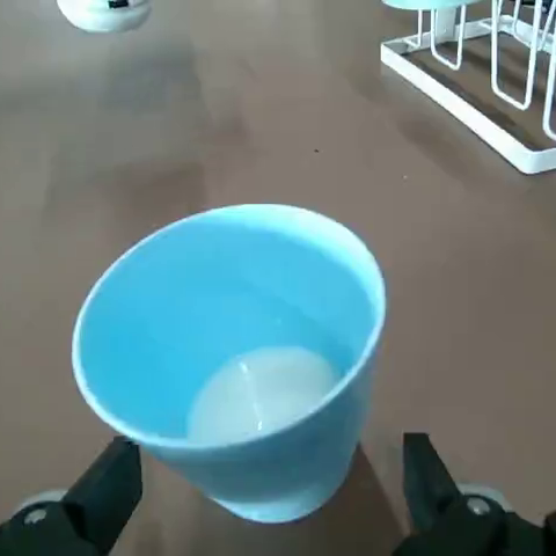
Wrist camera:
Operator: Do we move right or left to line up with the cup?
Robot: Left.
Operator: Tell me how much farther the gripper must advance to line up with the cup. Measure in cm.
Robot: 1.2 cm.
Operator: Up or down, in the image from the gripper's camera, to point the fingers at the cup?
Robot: Up.
